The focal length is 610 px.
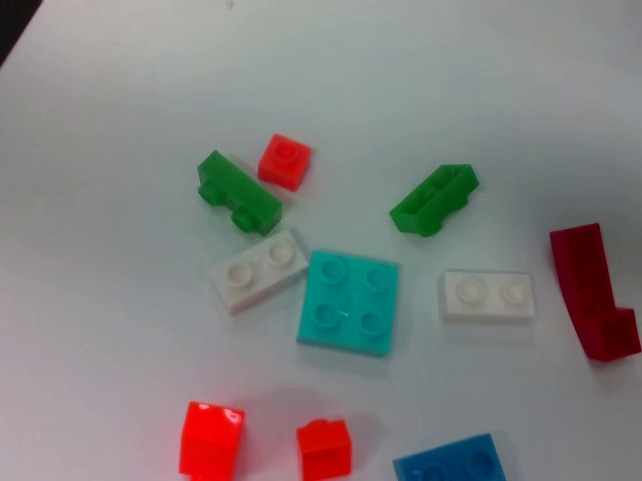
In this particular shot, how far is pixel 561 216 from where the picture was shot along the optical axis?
240 millimetres

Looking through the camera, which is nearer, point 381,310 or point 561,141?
point 381,310

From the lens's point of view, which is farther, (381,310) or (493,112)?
(493,112)

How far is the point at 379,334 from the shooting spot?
20.6 cm

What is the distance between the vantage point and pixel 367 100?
0.250m

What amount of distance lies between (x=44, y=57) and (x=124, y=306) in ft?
0.353

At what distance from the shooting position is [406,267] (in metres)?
0.225

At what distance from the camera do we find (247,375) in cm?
20.3

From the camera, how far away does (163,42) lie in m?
0.249

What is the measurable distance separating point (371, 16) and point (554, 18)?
8.4 cm

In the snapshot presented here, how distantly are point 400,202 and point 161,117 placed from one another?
0.098 m

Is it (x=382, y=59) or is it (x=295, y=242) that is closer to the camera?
(x=295, y=242)

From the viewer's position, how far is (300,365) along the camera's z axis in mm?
207

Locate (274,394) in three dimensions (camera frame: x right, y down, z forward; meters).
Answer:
(-0.018, 0.050, 0.202)

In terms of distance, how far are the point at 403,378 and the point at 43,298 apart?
0.407ft

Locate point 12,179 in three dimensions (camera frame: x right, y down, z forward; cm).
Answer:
(-11.2, -2.3, 21.9)

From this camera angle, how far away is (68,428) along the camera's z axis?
190 millimetres

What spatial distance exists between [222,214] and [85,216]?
0.047 metres

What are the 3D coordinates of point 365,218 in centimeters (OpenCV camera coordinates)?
(1.5, -1.0, 23.0)

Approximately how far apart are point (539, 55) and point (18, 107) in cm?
21.4

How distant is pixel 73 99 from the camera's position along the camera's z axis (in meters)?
0.234
